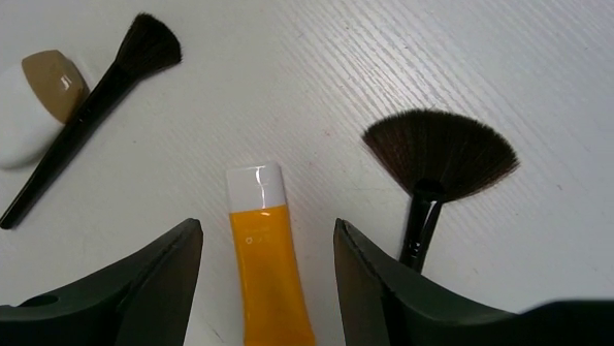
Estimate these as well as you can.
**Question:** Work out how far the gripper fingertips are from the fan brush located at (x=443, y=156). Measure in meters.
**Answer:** 0.121 m.

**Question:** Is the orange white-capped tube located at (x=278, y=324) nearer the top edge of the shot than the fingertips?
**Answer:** No.

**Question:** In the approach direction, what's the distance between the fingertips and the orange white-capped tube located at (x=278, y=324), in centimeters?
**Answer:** 0.7 cm.

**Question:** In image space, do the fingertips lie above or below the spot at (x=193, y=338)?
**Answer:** Above.

